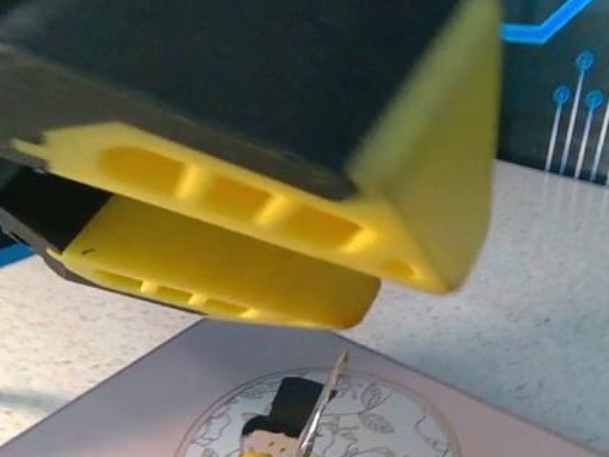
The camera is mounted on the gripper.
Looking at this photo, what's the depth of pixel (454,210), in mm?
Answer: 74
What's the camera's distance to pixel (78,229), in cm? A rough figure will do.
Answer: 11
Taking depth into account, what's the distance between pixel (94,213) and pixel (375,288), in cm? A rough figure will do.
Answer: 6
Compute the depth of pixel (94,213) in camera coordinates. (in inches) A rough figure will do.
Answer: 4
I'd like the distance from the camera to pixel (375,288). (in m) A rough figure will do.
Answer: 0.12
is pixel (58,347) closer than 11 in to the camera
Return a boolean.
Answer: false
